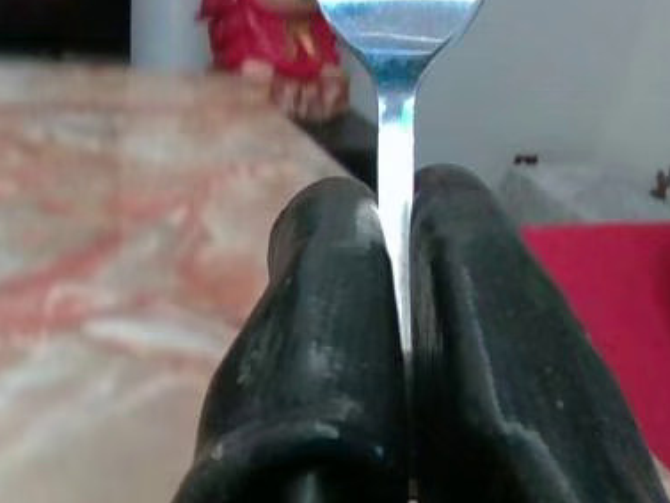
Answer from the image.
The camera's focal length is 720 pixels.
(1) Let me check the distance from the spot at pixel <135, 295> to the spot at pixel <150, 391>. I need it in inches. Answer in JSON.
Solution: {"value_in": 3.4}
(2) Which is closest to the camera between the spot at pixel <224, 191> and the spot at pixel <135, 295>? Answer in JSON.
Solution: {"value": "spot at pixel <135, 295>"}
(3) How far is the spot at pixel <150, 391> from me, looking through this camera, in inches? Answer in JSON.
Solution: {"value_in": 13.4}
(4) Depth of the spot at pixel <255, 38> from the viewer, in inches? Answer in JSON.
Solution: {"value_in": 49.6}
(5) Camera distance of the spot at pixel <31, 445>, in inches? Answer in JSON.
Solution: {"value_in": 11.8}
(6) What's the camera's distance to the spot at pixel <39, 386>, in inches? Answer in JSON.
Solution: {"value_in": 13.1}
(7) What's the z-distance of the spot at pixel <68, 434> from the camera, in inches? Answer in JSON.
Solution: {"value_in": 12.1}
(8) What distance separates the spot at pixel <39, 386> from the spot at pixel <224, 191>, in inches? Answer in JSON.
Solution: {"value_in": 10.4}
